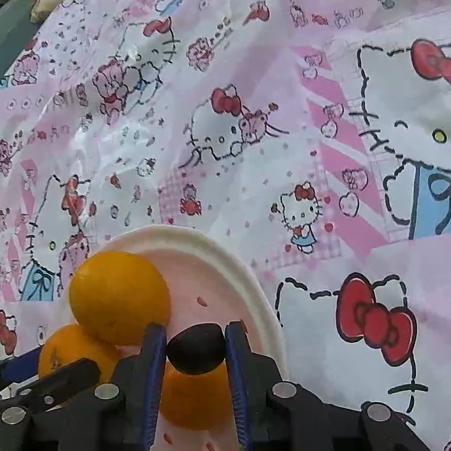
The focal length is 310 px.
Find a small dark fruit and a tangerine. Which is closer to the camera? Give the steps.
Small dark fruit: pixel (196, 350), depth ≈ 11.7 cm
Tangerine: pixel (193, 400), depth ≈ 14.3 cm
Depths: 11.7 < 14.3
Closer: small dark fruit
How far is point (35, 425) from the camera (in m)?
0.065
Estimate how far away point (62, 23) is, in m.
0.374
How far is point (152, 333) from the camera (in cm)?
11.4
